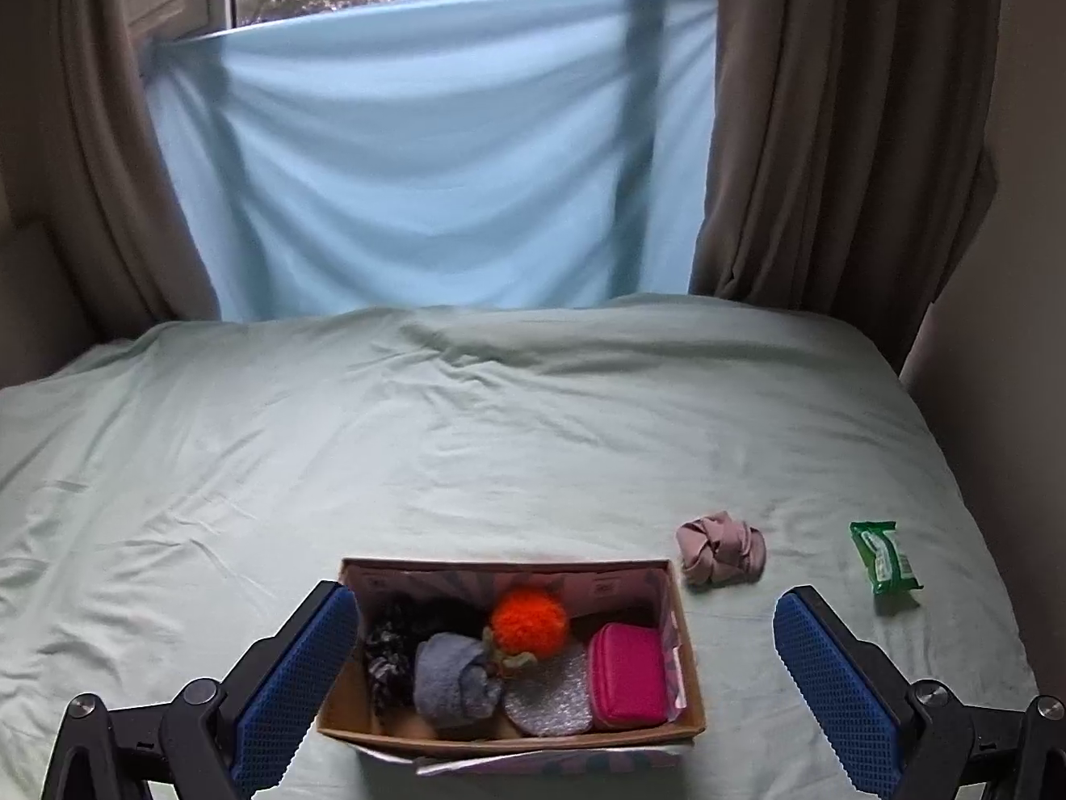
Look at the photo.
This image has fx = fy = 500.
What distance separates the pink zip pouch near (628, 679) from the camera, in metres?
Approximately 0.409 metres.
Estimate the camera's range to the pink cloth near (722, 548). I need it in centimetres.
Approximately 51.4 centimetres.
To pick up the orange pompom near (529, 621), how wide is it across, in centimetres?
Approximately 7.0 centimetres.
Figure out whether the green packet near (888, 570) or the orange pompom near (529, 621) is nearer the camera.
The orange pompom.
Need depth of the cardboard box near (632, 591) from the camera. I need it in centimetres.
Approximately 47.1 centimetres.
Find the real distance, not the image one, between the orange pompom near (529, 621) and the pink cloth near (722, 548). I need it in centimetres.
Approximately 22.7 centimetres.
